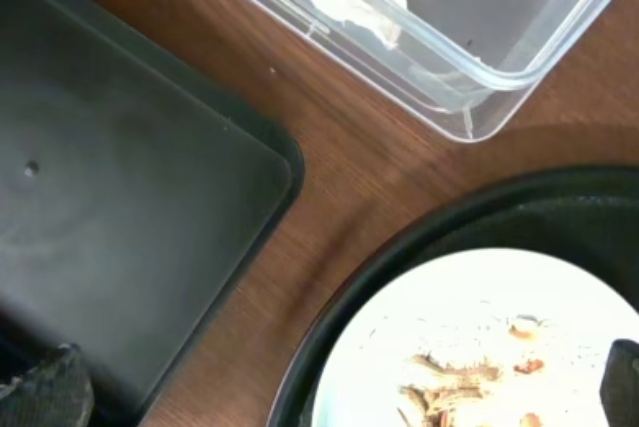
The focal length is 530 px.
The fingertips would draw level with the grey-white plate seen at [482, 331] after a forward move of 6 inches.
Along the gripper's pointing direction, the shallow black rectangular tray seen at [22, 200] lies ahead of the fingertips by 7 inches.
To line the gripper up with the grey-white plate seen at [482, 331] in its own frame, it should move 3 inches right and 5 inches down.
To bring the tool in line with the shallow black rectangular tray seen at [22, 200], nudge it left.
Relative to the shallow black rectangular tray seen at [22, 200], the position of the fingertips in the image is lower.
